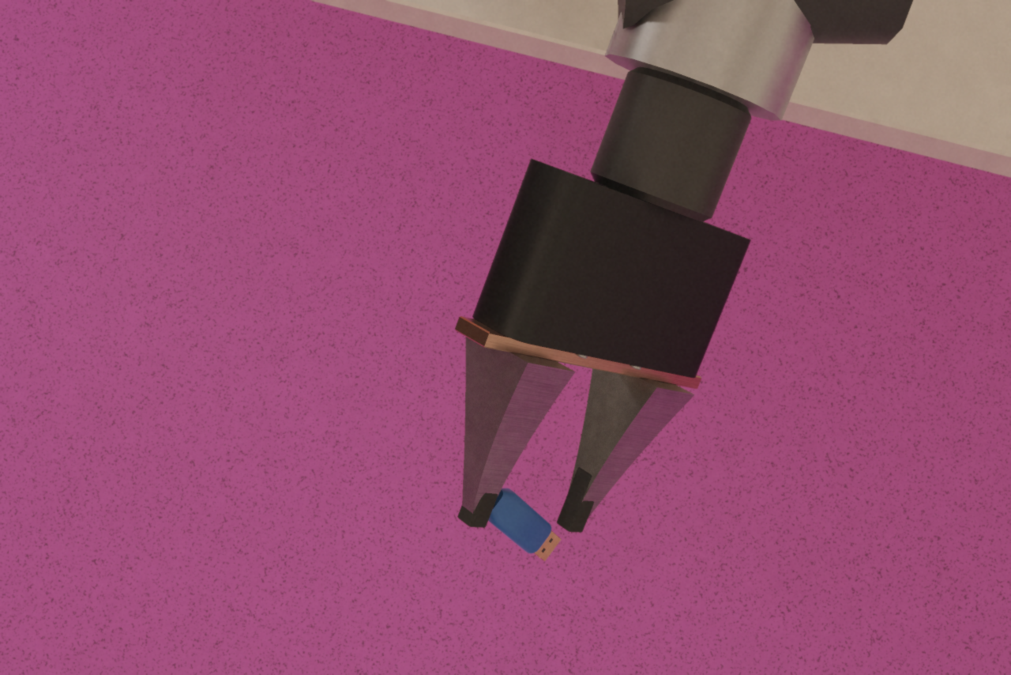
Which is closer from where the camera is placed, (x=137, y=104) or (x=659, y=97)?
(x=659, y=97)

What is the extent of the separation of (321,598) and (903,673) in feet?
2.311

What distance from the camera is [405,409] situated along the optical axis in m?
1.535

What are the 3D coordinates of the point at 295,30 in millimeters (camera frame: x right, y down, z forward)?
(-292, -425, 1673)

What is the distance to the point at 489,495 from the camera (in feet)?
1.569

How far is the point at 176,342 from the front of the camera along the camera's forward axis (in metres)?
1.568

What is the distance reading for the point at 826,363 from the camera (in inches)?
60.27

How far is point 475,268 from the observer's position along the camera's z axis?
5.179 feet

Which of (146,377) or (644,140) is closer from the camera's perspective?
(644,140)

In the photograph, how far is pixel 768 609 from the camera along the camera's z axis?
57.42 inches

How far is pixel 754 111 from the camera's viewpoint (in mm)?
474

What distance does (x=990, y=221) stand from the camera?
1.570 meters

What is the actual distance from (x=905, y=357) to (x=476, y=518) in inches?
46.16

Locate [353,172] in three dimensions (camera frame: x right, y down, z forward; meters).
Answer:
(-0.204, -0.221, 1.618)

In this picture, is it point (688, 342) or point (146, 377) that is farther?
point (146, 377)

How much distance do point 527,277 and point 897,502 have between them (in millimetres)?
1168

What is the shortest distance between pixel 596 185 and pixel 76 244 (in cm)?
131.6
